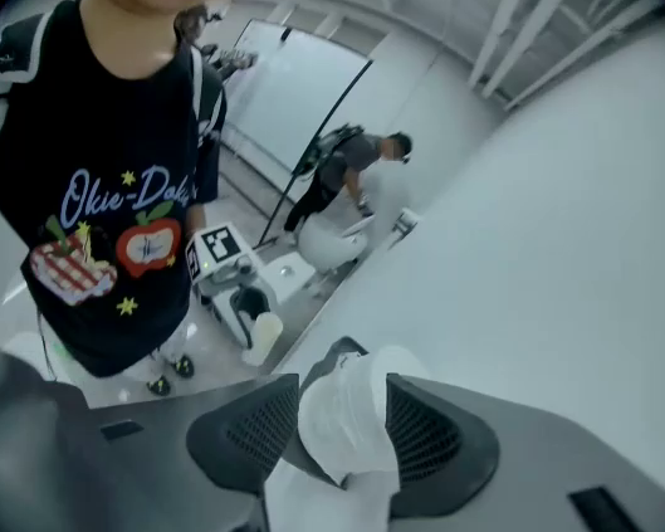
Prompt: farther from camera: the surface at (272, 123) or the roll at (343, 418)?
Response: the surface at (272, 123)

Prompt: farther from camera: the surface at (379, 179) or the surface at (335, 240)?
Response: the surface at (379, 179)

Prompt: farther from camera: the surface at (282, 113) or the surface at (229, 144)?
Response: the surface at (229, 144)

Prompt: camera to the surface at (382, 203) distance pls
Response: 6.7 feet

Prompt: In this picture, how far from the camera is the surface at (254, 157)?
Response: 7.4 feet

